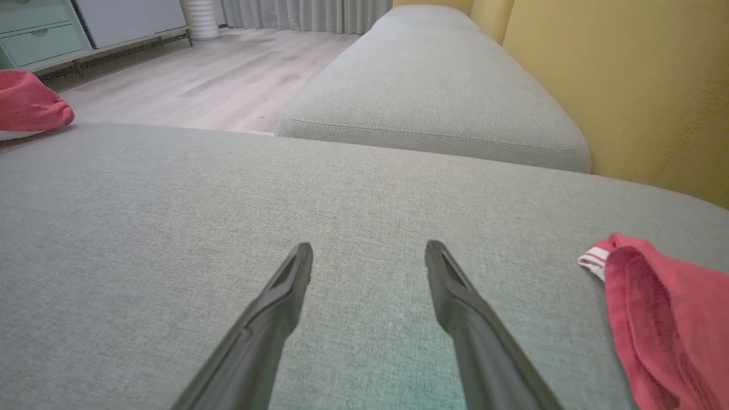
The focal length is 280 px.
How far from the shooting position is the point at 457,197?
0.238m

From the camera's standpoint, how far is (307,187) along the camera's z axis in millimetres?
236

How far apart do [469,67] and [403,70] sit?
0.549 ft

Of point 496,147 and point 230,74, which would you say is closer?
point 496,147

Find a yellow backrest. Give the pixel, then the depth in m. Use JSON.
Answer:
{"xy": [627, 85], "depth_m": 0.423}

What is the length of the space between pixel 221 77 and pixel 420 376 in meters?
2.150

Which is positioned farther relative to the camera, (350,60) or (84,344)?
(350,60)

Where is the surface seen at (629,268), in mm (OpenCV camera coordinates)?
(150, 23, 154)

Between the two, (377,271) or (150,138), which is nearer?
(377,271)

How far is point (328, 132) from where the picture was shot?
18.31 inches

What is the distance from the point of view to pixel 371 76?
0.561 m

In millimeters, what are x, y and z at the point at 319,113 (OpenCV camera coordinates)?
(-78, -195, 475)

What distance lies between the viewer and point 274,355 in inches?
2.85

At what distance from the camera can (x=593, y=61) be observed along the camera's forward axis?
1.693 ft

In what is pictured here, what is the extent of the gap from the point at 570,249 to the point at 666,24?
0.438 meters

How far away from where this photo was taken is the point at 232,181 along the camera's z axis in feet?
0.779

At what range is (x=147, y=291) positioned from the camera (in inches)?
6.09

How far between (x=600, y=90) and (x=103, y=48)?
2614 mm
